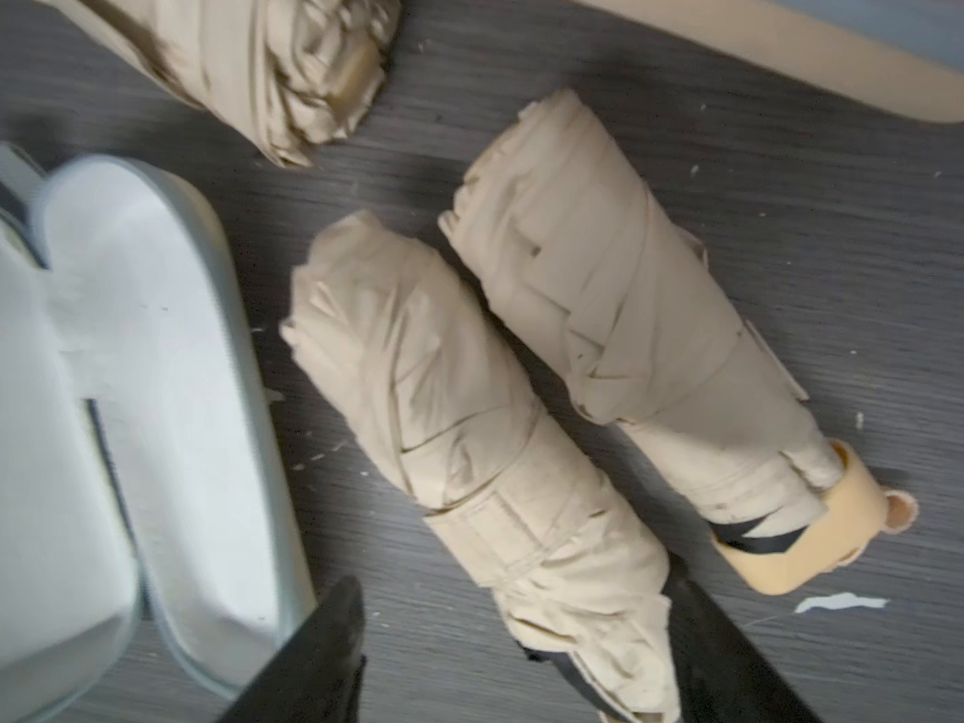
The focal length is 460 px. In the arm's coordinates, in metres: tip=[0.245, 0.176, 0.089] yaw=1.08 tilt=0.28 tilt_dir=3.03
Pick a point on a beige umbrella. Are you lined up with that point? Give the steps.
Beige umbrella: pixel (601, 288)
Spot straight below the gripper: (550, 495)
Gap right in the image ~ 0.013 m
Gap up in the image ~ 0.057 m
Image right, in the arm's axes = (cos(yaw), sin(yaw)) = (cos(1.08), sin(1.08)) = (0.471, 0.882)
Image up, in the arm's axes = (-sin(yaw), cos(yaw)) = (-0.882, 0.471)
Move = gap right * image right + gap up * image up = 0.013 * (0.471, 0.882) + 0.057 * (-0.882, 0.471) = (-0.044, 0.038) m
Target = tip + move = (0.245, 0.176) + (-0.044, 0.038) = (0.201, 0.214) m
Length of the move = sqrt((-0.044)**2 + 0.038**2) = 0.058 m
Lined up (within 0.02 m)? 0.058 >= 0.02, so no
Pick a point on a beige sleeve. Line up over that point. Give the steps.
Beige sleeve: pixel (399, 351)
Spot straight below the gripper: (550, 495)
Gap right in the image ~ -0.040 m
Gap up in the image ~ 0.041 m
Image right, in the arm's axes = (cos(yaw), sin(yaw)) = (cos(1.08), sin(1.08)) = (0.471, 0.882)
Image up, in the arm's axes = (-sin(yaw), cos(yaw)) = (-0.882, 0.471)
Move = gap right * image right + gap up * image up = -0.040 * (0.471, 0.882) + 0.041 * (-0.882, 0.471) = (-0.055, -0.016) m
Target = tip + move = (0.245, 0.176) + (-0.055, -0.016) = (0.190, 0.160) m
Length of the move = sqrt((-0.055)**2 + (-0.016)**2) = 0.057 m
Lined up already (within 0.02 m)? 0.057 >= 0.02, so no
